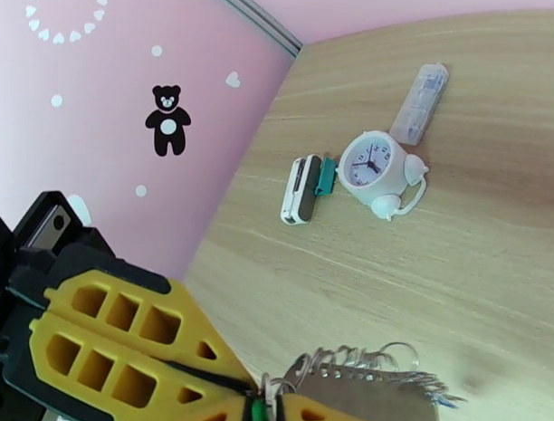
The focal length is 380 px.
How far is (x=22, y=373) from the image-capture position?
7.8 cm

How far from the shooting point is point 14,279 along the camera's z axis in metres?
0.097

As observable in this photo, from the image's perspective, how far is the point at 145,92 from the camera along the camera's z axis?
0.709 m

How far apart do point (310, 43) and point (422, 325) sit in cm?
69.1

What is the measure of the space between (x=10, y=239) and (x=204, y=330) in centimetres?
8.5

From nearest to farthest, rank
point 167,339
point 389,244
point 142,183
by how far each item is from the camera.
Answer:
1. point 167,339
2. point 389,244
3. point 142,183

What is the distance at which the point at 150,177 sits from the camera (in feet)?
2.430

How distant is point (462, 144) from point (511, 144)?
6.4cm

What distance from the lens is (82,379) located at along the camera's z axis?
0.083m

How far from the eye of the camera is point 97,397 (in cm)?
8.0

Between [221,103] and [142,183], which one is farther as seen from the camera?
[221,103]

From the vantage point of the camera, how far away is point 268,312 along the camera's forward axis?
1.683 feet

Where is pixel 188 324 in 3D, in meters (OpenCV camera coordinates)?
(-0.024, 0.031, 0.099)

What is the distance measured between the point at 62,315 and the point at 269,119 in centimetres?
70.3

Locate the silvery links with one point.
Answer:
(350,359)

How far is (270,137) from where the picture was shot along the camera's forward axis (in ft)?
2.365

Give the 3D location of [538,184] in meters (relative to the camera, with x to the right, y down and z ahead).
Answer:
(0.261, -0.028, 0.308)

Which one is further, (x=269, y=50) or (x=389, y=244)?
(x=269, y=50)
